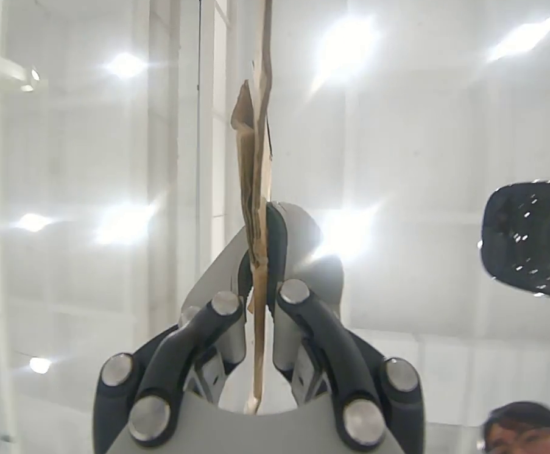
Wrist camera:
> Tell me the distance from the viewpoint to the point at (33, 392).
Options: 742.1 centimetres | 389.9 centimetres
389.9 centimetres
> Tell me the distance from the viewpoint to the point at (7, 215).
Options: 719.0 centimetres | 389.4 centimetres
389.4 centimetres
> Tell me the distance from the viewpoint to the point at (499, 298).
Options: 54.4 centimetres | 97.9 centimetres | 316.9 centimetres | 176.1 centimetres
316.9 centimetres
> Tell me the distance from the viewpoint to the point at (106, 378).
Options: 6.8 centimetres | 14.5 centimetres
6.8 centimetres
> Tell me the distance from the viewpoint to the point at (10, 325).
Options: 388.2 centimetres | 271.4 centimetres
388.2 centimetres
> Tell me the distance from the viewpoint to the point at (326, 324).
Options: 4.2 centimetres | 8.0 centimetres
8.0 centimetres
